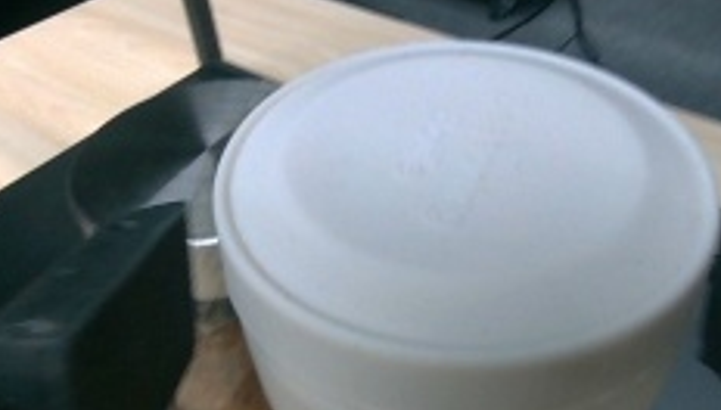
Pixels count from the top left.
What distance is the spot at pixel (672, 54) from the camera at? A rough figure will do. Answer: Around 69 inches.
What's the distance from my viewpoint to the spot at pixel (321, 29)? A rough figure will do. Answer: Estimated at 19 inches.
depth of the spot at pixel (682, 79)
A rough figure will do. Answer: Depth: 65 inches.
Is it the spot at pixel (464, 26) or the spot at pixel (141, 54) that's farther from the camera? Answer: I think the spot at pixel (464, 26).
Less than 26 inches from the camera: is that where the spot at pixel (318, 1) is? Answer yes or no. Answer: yes
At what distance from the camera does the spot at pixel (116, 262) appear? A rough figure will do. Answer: Depth: 3 inches.
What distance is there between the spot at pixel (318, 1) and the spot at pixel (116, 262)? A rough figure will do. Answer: Best guess: 18 inches.
